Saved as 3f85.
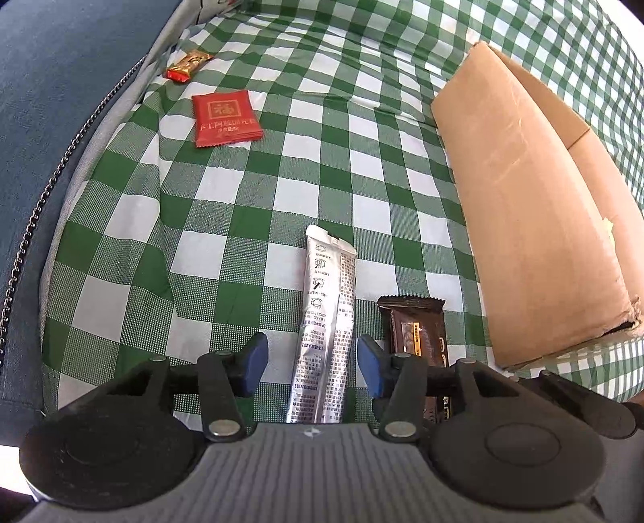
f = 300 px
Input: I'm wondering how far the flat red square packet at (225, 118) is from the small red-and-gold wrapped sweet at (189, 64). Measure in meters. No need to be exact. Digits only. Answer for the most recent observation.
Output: 0.12
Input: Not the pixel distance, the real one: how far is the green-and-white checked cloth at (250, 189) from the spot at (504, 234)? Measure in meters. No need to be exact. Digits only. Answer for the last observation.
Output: 0.22
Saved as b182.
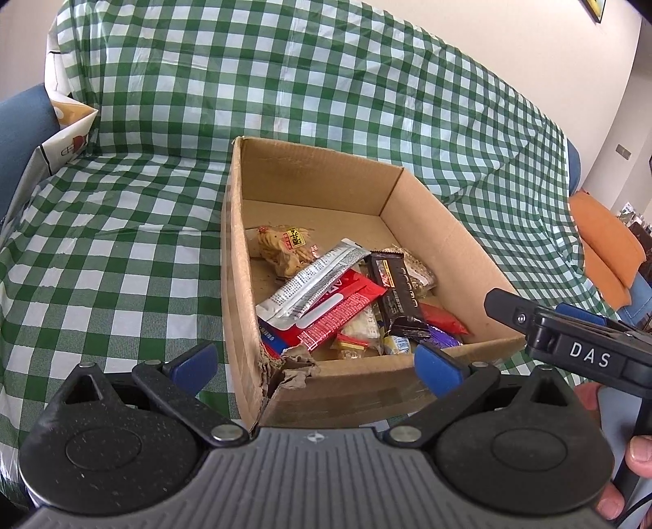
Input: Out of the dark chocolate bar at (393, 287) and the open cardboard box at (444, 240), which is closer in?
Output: dark chocolate bar
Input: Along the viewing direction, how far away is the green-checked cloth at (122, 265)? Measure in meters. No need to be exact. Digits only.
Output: 0.33
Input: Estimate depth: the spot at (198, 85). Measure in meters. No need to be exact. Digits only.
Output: 0.47
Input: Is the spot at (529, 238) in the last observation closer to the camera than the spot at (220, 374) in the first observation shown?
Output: no
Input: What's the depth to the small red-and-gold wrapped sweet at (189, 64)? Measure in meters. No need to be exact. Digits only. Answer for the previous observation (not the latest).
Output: 0.26
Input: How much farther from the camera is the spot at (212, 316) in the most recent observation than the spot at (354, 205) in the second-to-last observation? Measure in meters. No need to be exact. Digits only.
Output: 0.08
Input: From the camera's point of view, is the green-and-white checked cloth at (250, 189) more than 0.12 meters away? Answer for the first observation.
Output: yes
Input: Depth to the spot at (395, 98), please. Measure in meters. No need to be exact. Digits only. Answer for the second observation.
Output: 0.63
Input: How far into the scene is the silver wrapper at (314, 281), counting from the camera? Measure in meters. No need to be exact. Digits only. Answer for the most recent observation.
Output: 0.30
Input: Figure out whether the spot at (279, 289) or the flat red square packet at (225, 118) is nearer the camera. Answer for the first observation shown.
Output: spot at (279, 289)
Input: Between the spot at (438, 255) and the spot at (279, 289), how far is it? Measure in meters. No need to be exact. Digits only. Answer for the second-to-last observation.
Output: 0.14
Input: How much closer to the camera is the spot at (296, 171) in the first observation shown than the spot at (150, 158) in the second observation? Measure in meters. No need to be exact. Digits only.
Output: 0.28
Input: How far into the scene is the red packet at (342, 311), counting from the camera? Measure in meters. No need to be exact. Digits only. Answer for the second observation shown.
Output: 0.29
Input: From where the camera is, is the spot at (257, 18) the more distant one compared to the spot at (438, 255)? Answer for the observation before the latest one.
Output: yes
